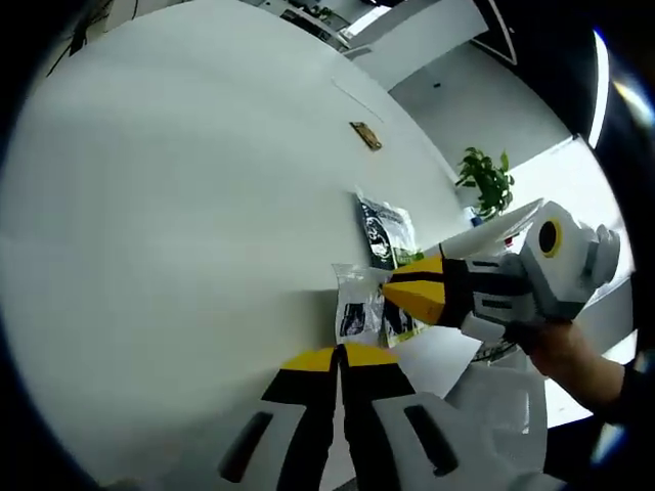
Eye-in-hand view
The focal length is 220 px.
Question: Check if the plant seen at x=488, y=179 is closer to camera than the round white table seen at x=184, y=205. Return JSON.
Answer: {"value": false}

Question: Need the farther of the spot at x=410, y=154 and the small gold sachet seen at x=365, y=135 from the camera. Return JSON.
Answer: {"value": "spot at x=410, y=154"}

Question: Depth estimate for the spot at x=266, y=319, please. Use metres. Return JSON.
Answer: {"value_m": 0.112}

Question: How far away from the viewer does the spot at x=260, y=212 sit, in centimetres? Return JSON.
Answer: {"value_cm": 13.7}

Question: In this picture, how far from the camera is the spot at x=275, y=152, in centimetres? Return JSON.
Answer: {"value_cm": 16.7}

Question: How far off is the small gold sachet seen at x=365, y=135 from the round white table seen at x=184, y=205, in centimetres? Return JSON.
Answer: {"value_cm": 30.8}

